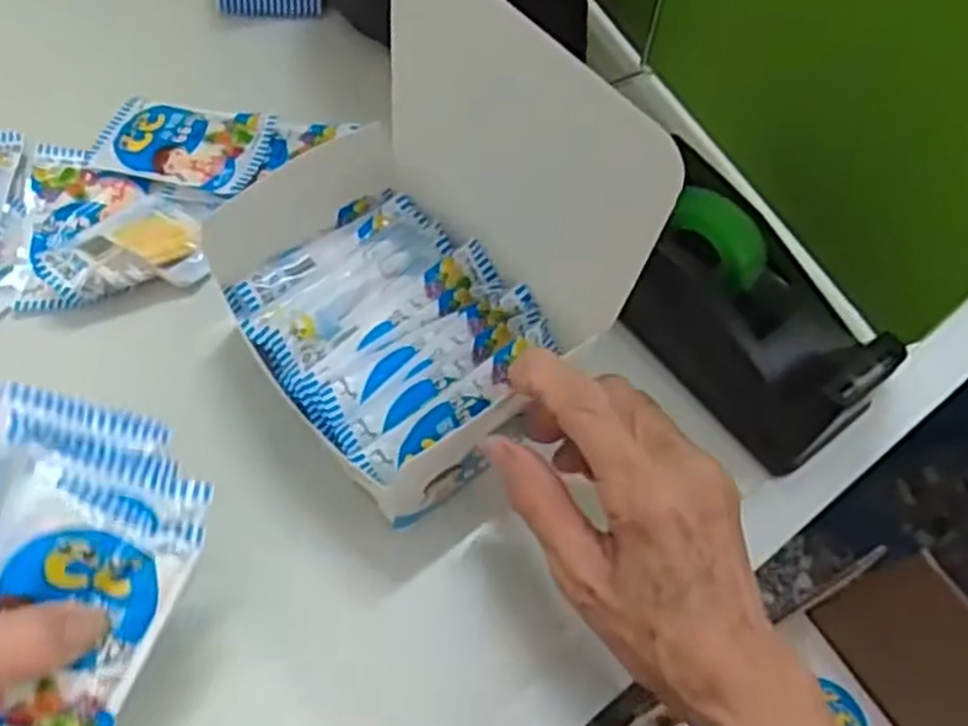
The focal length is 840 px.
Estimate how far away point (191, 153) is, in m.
0.485
